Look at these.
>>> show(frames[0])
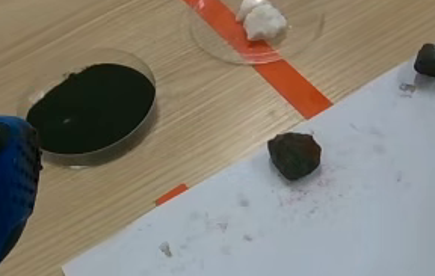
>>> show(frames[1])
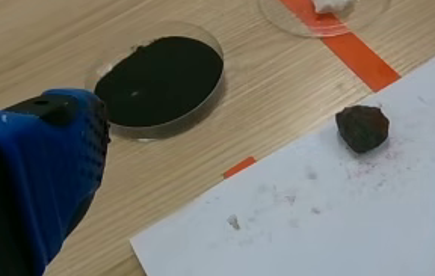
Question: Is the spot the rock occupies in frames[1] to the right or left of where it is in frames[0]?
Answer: right

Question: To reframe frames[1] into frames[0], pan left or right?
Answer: right

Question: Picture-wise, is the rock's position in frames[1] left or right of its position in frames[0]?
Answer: right

